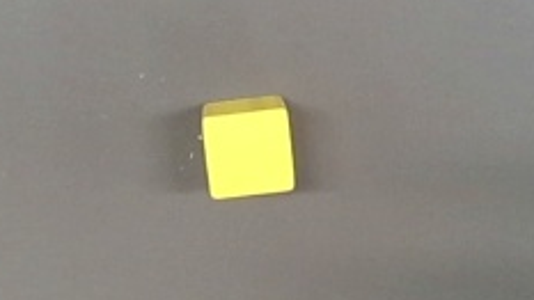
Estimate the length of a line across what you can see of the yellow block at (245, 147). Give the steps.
Real size ≈ 5.0 cm
Opposite edges: (204, 152), (290, 143)
Size in the image = √((290 − 204)² + (152 − 143)²) = 86 px
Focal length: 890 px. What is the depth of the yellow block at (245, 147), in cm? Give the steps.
Depth = focal length × real size / size in the image = 890 × 5.0 / 86 = 51.7 cm
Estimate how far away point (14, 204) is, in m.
0.574
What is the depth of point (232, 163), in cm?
51.2
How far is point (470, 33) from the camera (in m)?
0.545
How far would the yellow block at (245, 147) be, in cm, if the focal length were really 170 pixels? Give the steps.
Depth = focal length × real size / size in the image = 170 × 5.0 / 86 = 9.9 cm
